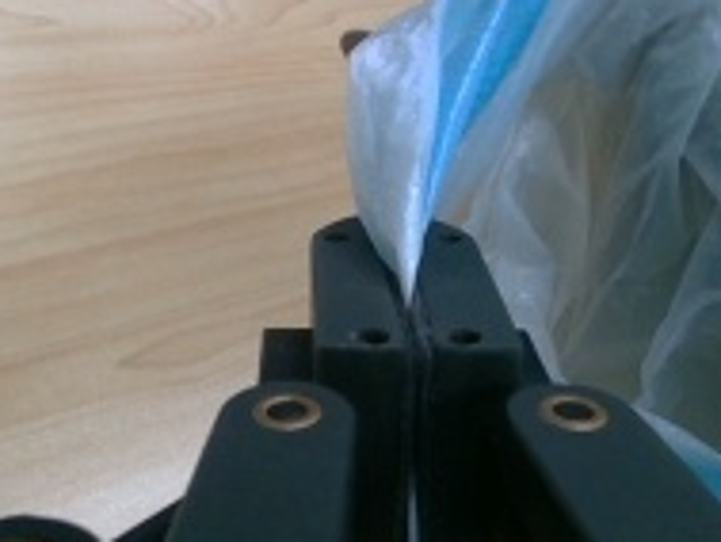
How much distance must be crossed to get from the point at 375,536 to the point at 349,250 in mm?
38

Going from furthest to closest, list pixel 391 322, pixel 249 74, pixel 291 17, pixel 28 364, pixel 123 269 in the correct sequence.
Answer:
1. pixel 291 17
2. pixel 249 74
3. pixel 123 269
4. pixel 28 364
5. pixel 391 322

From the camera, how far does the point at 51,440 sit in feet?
0.761

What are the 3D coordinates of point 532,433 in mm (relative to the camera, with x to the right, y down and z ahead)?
(15, 14, 72)

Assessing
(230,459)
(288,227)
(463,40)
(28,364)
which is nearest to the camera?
(230,459)

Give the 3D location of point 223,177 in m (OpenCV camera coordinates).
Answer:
(-0.056, -0.038, 0.337)

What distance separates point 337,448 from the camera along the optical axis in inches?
2.72

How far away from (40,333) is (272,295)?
0.087m

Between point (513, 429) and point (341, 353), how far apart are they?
0.020 meters

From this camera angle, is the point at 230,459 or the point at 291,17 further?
the point at 291,17

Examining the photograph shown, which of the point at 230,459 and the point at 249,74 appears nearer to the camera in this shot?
the point at 230,459

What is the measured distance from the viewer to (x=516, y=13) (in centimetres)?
13.9

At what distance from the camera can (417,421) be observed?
8.7 centimetres

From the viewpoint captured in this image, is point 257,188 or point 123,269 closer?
point 123,269

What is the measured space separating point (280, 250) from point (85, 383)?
0.102 metres

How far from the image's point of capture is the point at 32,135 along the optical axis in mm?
305

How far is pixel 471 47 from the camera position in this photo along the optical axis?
0.135 m

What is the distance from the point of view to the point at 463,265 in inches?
4.01

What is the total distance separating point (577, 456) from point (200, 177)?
0.280 metres

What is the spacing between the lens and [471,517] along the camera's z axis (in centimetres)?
8.7

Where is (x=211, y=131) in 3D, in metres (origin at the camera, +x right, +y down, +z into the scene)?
(-0.063, -0.059, 0.353)

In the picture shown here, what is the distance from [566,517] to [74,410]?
20.5 cm

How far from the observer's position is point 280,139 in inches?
14.59
